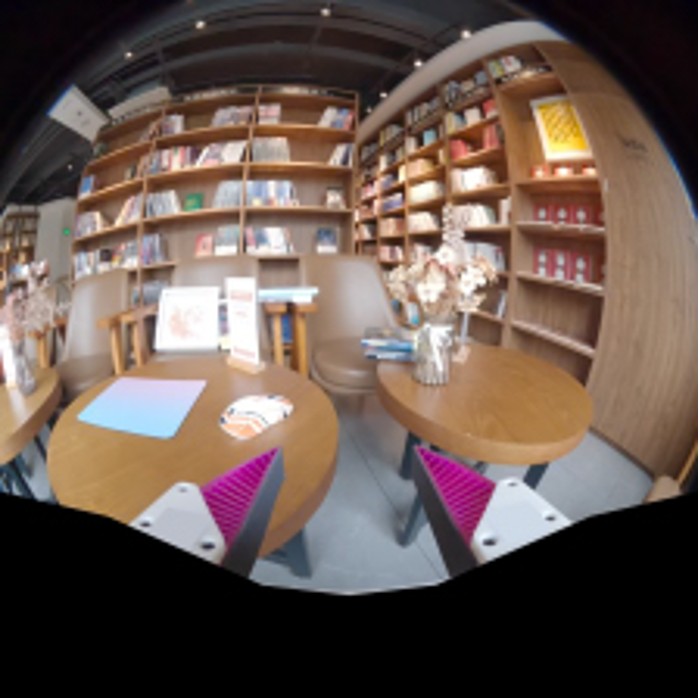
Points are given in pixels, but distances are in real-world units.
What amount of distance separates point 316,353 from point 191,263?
0.747 metres

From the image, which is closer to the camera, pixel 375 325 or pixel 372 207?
pixel 375 325

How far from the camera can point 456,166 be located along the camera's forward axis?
2106 millimetres

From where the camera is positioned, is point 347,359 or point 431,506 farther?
point 347,359

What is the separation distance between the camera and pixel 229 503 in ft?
0.291

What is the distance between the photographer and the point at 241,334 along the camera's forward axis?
0.590m

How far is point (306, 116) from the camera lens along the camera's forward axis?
1.808 meters

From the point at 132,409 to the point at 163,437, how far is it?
129mm

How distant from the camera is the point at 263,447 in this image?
35.3cm

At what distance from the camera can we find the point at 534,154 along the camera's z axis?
1396 mm

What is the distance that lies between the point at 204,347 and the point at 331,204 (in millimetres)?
1589

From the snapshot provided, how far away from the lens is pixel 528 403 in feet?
1.554

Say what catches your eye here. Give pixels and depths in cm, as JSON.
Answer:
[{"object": "round wooden table", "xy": [188, 468], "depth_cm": 28.4}, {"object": "light blue flat mat", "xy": [141, 406], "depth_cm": 39.0}]

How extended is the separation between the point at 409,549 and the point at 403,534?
0.071m

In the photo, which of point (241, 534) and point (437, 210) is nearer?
point (241, 534)

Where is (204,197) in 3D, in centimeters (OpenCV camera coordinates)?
(-120.6, -124.7, 177.0)

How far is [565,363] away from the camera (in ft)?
4.843

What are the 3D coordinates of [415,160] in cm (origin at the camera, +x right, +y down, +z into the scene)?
(79.3, -222.7, 260.6)
